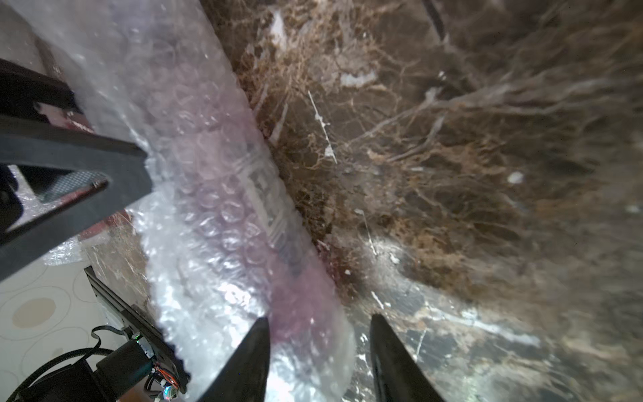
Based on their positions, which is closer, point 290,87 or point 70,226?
point 70,226

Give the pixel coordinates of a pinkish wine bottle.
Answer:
[243, 208]

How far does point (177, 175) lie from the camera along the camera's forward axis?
0.094 metres

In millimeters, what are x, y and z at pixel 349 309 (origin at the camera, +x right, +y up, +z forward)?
(18, -62, 136)

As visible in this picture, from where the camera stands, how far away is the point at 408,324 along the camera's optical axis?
0.118 metres

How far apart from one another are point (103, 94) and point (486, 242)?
0.157 metres

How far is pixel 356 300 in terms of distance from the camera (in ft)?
0.431

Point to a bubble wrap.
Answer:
[181,278]

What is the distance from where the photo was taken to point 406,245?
10.6cm

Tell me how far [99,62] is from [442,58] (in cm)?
12.6

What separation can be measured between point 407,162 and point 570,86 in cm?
5.0

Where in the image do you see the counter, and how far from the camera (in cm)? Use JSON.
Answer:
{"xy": [452, 174], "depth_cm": 8.8}

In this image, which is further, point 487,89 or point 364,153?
point 364,153

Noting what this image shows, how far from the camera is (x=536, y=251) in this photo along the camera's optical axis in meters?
0.081

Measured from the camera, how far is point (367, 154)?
0.338 feet

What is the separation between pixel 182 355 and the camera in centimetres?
13.0

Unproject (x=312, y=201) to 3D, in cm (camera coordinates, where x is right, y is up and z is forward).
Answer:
(-0.4, -0.1, 12.7)

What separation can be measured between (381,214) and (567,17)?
8.1 centimetres

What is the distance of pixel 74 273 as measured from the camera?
1.732 ft
